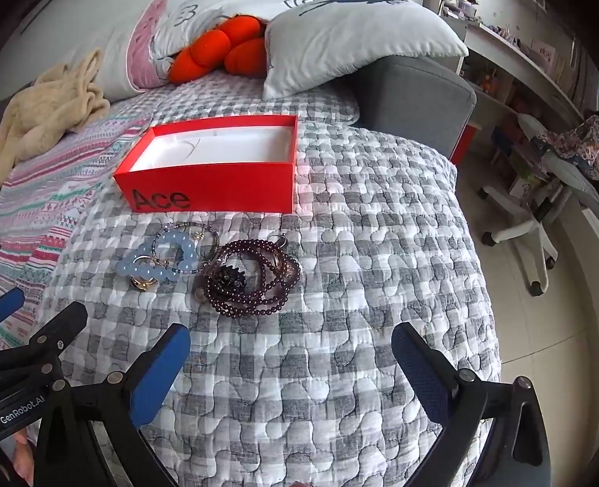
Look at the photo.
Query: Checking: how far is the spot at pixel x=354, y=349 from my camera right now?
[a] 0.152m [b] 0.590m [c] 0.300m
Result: a
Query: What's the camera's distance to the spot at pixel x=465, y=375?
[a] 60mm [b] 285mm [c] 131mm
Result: a
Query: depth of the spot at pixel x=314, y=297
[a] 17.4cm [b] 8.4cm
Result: a
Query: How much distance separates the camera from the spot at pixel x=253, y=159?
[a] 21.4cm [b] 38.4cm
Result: a
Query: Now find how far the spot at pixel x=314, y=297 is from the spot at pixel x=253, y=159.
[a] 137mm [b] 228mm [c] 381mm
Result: a
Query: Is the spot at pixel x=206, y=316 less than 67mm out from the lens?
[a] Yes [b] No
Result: b
